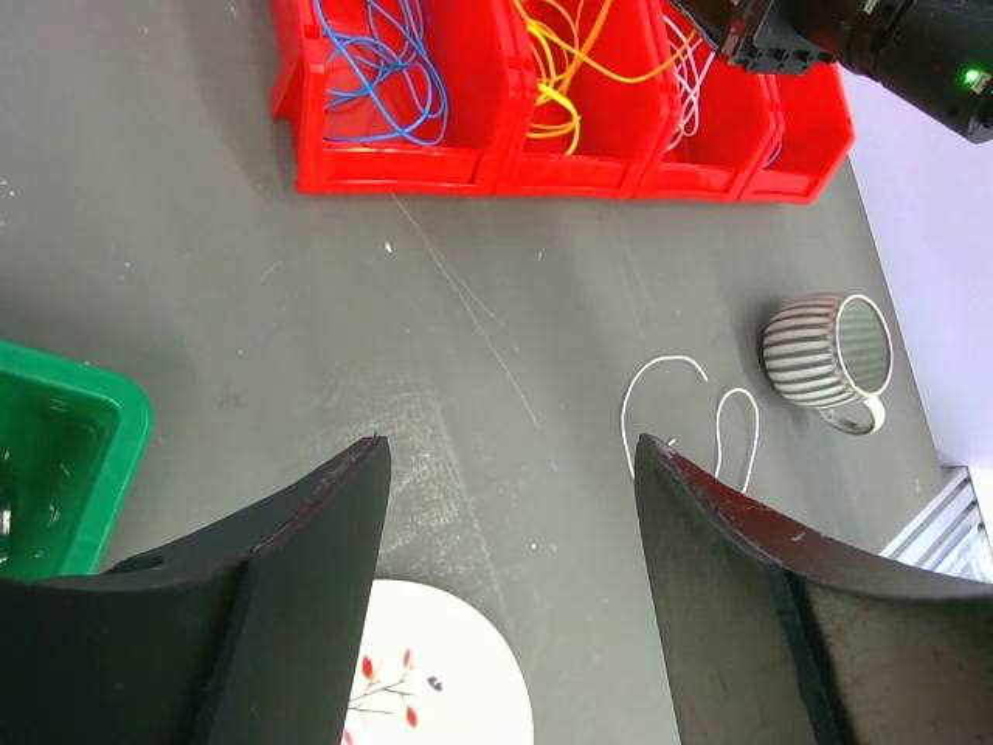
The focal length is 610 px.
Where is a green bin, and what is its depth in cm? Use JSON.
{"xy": [73, 419], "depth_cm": 25.5}
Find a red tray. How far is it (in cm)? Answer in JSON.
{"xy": [467, 38], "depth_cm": 35.8}
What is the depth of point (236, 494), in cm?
30.6
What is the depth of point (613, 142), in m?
0.434
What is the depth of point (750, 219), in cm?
56.7
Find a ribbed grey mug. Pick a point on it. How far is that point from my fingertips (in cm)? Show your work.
Where the fingertips would meet: pixel (508, 451), depth ~ 14.9 cm
Ribbed grey mug: pixel (829, 342), depth ~ 48.3 cm
Ahead = object depth - fingertip depth = 48.3 - 14.9 = 33.4 cm
Right of the fingertips ~ 26.0 cm
Down from the fingertips ~ -4.4 cm
Distance = sqrt(ahead**2 + right**2 + down**2) = sqrt(33.4**2 + 26.0**2 + (-4.4)**2) = 42.6 cm
